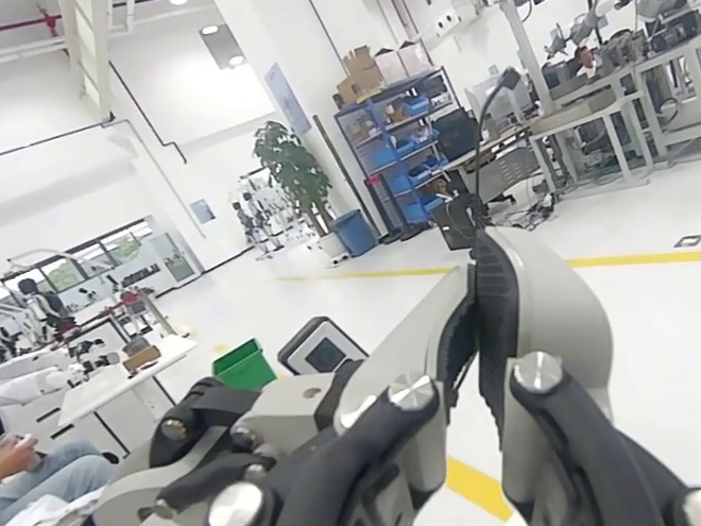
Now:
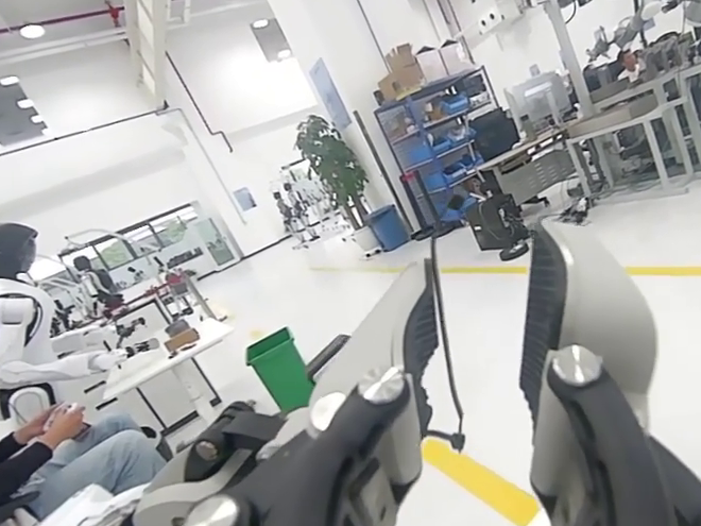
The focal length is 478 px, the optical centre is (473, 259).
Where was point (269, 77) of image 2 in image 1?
[222, 84]
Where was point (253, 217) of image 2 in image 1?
[212, 229]
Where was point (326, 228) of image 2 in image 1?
[290, 237]
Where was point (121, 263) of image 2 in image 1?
[71, 284]
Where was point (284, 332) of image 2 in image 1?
[251, 344]
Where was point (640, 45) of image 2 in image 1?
[596, 42]
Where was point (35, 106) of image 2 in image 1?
out of view
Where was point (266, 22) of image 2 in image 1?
[216, 28]
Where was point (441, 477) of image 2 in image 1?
hidden
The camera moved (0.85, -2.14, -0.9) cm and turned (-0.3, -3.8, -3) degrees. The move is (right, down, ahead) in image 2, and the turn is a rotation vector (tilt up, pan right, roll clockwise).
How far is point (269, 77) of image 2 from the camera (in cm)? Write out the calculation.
Match in image 1: (222, 84)
Lens distortion: small
Without the rotation = (222, 84) rotated by (0.3, 3.8, 3) degrees = (270, 75)
Shift in y = 75 - 77 = -2 px, too small to triangulate
Depth ≈ 742.4 cm
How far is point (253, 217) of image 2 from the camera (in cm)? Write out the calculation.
Match in image 1: (212, 229)
Lens distortion: small
Without the rotation = (212, 229) rotated by (0.3, 3.8, 3) degrees = (254, 215)
Shift in y = 215 - 217 = -2 px, too small to triangulate
Depth ≈ 740.3 cm
